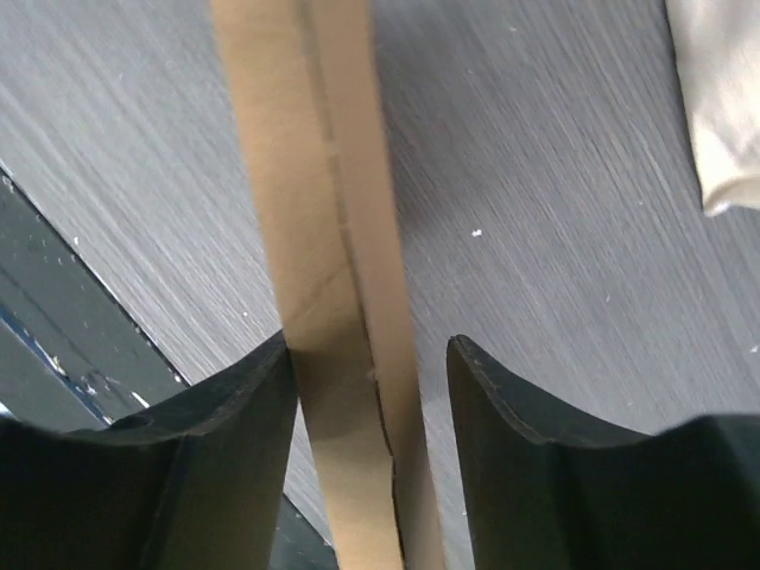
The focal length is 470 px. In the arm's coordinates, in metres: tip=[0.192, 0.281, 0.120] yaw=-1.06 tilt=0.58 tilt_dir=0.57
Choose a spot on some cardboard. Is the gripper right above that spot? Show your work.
Cardboard: pixel (297, 56)
Spot straight below the gripper: (373, 340)
Gap right in the image ≈ -0.013 m
Gap up in the image ≈ 0.077 m
Image right, in the arm's axes = (cos(yaw), sin(yaw)) = (cos(-1.06), sin(-1.06)) = (0.489, -0.872)
Image up, in the arm's axes = (-sin(yaw), cos(yaw)) = (0.872, 0.489)
Move = gap right × image right + gap up × image up = -0.013 × (0.489, -0.872) + 0.077 × (0.872, 0.489) = (0.061, 0.049) m
Goal = tip + move = (0.192, 0.281) + (0.061, 0.049) = (0.253, 0.330) m
Length of the move = √(0.061² + 0.049²) = 0.078 m
Lined up (within 0.02 m)? 0.078 ≥ 0.02, so no
